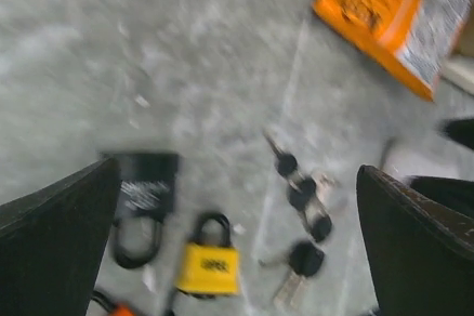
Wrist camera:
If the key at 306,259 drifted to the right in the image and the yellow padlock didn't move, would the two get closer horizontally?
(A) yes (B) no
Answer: B
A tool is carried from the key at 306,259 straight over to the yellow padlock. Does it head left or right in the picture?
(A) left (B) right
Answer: A
